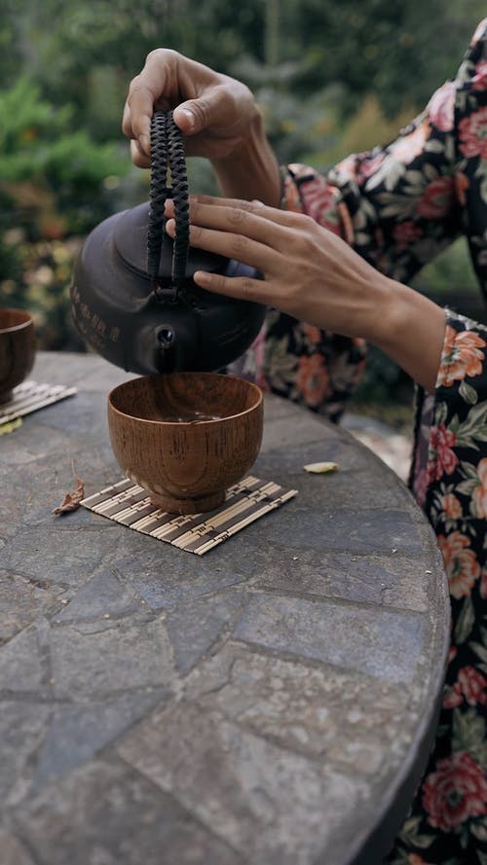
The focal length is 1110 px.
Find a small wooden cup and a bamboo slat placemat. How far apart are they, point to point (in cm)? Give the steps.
Small wooden cup: pixel (186, 435), depth ≈ 75.1 cm
Bamboo slat placemat: pixel (190, 525), depth ≈ 79.9 cm
Difference across the image ≈ 6.6 cm
Depth difference = 79.9 − 75.1 = 4.8 cm
Total distance = √(difference across the image² + depth difference²) = √(6.6² + 4.8²) = 8.2 cm
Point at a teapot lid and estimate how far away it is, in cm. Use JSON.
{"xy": [138, 251], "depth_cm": 82.7}
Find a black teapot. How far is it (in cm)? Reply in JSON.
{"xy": [158, 281], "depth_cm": 81.1}
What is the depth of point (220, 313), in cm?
83.6
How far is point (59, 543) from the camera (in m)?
0.78
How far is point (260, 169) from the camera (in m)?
1.08
